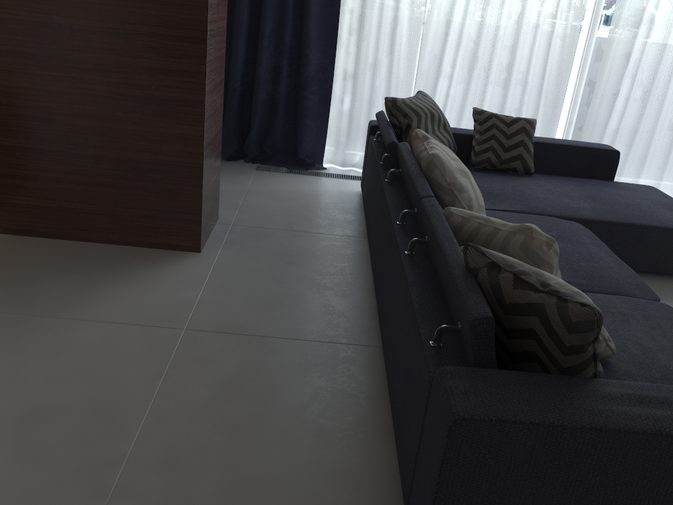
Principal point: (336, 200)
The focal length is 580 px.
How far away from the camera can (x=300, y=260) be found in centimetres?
286

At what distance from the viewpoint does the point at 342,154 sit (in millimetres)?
4412

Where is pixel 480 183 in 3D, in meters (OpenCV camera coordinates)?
(0.81, -0.10, 3.26)

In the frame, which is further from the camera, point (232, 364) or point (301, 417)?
point (232, 364)

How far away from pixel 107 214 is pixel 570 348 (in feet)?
7.18

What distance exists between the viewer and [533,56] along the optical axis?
4.17 metres

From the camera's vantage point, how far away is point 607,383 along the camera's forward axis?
128 cm

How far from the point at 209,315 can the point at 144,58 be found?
44.7 inches

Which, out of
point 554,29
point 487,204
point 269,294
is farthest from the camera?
point 554,29

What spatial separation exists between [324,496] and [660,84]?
155 inches

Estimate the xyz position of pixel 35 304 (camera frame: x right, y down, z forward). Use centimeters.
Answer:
(-116, 40, 224)

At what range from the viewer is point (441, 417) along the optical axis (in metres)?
1.19

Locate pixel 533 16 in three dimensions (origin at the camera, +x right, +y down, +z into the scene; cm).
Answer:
(139, -130, 409)

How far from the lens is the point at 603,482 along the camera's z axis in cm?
119

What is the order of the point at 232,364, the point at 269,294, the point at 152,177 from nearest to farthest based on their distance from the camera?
the point at 232,364 → the point at 269,294 → the point at 152,177

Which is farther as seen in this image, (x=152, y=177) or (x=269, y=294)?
(x=152, y=177)

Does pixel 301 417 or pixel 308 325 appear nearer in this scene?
pixel 301 417

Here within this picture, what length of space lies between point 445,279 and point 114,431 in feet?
3.42

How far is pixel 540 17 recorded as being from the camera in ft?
13.4

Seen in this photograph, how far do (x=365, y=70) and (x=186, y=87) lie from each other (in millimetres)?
1949

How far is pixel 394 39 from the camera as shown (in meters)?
4.08

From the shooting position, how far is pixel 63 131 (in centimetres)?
261

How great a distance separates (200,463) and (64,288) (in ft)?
3.73
